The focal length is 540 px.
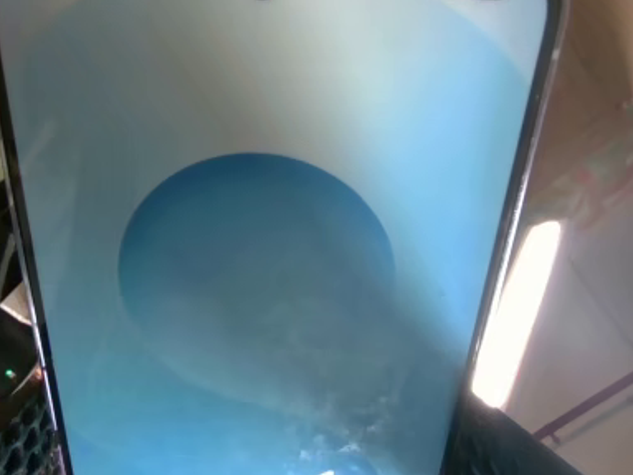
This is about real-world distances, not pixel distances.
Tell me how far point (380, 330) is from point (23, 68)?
63mm

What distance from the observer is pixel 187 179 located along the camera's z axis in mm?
73

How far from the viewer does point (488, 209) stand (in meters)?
0.078

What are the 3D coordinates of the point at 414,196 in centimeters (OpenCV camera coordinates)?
(1.3, -0.6, 7.6)

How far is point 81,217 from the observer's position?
7.5cm

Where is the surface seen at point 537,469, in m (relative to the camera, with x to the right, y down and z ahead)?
(0.028, 0.030, 0.073)

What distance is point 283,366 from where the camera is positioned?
88mm

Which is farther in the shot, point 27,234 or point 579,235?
point 579,235

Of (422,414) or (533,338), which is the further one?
(533,338)

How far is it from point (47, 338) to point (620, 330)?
276.0 cm

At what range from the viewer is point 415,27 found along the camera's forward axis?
66mm

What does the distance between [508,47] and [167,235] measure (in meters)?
0.052

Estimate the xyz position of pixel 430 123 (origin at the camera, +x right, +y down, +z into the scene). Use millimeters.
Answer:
(15, -15, 72)

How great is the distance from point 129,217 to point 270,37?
3.2cm

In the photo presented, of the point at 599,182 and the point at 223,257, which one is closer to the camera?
the point at 223,257

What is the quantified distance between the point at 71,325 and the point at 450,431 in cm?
6.6

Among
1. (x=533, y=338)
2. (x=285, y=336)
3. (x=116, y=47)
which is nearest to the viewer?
(x=116, y=47)

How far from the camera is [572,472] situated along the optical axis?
0.229ft

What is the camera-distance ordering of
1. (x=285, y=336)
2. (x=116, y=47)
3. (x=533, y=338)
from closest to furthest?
(x=116, y=47)
(x=285, y=336)
(x=533, y=338)

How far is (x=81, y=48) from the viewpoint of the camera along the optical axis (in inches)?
2.54

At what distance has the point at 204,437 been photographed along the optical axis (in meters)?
0.093

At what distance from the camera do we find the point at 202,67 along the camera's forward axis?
6.7 cm
